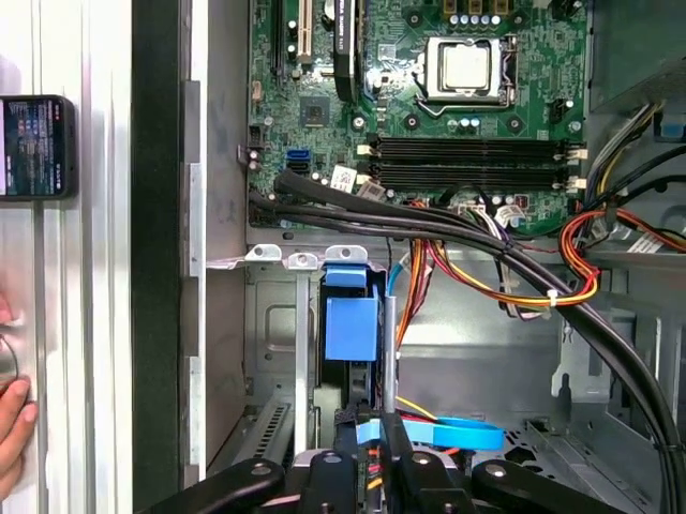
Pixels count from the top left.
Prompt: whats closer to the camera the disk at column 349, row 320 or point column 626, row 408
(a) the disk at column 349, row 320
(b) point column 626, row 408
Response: (a) the disk at column 349, row 320

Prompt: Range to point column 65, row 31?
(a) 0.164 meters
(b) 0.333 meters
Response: (b) 0.333 meters

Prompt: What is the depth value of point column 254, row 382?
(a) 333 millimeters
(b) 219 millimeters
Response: (a) 333 millimeters

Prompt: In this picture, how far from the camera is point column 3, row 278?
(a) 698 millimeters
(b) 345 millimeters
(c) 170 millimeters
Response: (b) 345 millimeters

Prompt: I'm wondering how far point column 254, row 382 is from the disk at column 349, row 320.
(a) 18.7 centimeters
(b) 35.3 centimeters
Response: (a) 18.7 centimeters

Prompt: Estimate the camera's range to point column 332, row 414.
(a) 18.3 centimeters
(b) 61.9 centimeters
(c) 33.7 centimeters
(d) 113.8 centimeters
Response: (a) 18.3 centimeters

